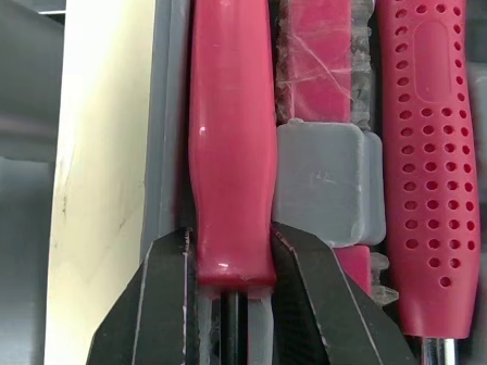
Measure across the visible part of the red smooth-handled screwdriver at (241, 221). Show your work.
Physical span ≈ 1.6 cm
Edge pixels: (197, 221), (270, 221)
Apparent span = 270 - 197 = 73 px
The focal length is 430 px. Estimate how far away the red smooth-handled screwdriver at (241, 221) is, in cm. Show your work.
Distance from the camera = focal length × physical span / apparent span = 430 × 1.6 / 73 = 9.4 cm
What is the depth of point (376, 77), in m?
0.11
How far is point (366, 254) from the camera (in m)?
0.10
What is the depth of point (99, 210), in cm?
12.3
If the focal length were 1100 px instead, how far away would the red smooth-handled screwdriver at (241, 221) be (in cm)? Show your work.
Distance from the camera = focal length × physical span / apparent span = 1100 × 1.6 / 73 = 24.1 cm
